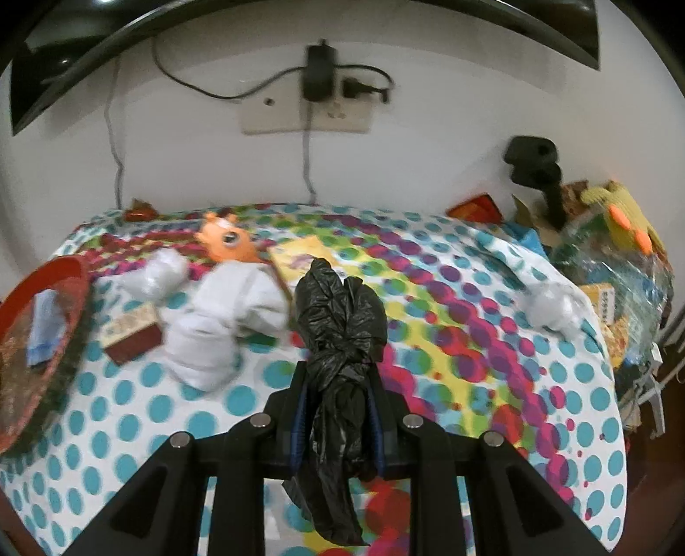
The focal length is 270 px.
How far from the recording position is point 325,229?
33.8 centimetres

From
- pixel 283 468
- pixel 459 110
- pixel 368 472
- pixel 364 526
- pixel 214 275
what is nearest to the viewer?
pixel 283 468

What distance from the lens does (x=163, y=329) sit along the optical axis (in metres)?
0.191

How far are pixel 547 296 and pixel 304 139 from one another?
1.125 feet

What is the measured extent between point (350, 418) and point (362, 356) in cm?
2.8

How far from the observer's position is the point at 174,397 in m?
0.159

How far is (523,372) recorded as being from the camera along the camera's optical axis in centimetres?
18.4

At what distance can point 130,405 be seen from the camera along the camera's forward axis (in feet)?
0.476

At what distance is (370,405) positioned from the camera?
0.276 feet

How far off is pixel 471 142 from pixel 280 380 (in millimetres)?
374

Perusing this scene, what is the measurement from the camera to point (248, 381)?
0.583ft

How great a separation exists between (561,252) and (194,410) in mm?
474

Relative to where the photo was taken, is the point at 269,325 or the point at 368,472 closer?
the point at 368,472

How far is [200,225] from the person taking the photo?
1.137 ft

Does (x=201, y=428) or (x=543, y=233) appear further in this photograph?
(x=543, y=233)

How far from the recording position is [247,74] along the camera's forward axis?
0.844 ft

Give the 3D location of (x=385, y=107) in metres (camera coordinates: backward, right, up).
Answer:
(-0.293, 0.056, 0.221)

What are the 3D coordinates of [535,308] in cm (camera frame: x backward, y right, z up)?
(-21.1, 18.9, -2.6)

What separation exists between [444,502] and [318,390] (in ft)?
0.211

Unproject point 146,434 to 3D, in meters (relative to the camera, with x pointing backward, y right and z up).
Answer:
(-0.131, -0.143, -0.111)

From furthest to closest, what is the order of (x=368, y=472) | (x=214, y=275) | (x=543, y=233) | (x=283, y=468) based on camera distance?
(x=543, y=233), (x=214, y=275), (x=368, y=472), (x=283, y=468)

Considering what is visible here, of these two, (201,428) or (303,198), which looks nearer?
(201,428)

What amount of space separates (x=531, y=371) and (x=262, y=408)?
225 mm
